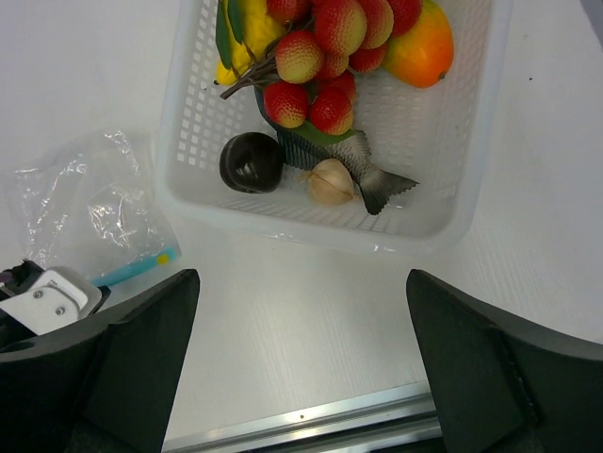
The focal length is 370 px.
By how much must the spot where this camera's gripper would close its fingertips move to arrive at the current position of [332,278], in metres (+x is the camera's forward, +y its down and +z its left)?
(0.235, 0.031, -0.030)

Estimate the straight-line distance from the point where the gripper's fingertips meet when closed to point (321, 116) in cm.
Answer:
19.3

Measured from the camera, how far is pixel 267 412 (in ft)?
1.30

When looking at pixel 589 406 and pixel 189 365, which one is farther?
pixel 189 365

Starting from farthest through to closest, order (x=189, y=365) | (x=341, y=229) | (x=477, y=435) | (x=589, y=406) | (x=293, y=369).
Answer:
(x=189, y=365)
(x=293, y=369)
(x=341, y=229)
(x=477, y=435)
(x=589, y=406)

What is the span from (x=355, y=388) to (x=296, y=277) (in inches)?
5.00

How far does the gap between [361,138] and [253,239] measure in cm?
15.7

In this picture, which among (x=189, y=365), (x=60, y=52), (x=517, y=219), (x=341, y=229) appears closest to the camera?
(x=341, y=229)

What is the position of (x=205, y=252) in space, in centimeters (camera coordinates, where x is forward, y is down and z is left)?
(42.2, 2.5, 11.4)

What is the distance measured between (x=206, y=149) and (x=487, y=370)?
1.089ft

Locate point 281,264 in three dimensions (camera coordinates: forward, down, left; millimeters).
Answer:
(399, 37, 26)

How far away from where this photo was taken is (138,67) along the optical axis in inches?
18.07

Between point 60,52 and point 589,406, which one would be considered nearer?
point 589,406

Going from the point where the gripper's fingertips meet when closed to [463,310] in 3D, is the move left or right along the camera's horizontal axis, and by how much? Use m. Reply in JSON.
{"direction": "right", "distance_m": 0.044}

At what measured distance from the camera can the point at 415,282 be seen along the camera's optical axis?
13.9 centimetres

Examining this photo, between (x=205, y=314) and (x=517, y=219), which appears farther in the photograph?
(x=205, y=314)

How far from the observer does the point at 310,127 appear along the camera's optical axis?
322 millimetres

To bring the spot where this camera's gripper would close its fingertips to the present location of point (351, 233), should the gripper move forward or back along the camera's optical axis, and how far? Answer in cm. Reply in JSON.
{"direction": "forward", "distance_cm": 13.0}

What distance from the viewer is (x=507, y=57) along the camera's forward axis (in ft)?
1.16

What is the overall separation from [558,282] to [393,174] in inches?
7.08

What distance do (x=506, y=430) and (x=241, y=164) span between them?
1.007 ft

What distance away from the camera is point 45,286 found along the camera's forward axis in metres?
0.27

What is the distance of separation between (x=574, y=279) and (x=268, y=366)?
1.014 feet

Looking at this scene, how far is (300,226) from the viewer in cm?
29.0

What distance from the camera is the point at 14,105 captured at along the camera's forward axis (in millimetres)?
508

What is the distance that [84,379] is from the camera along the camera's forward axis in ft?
0.24

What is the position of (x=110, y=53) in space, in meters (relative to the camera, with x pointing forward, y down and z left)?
(0.471, -0.228, 0.251)
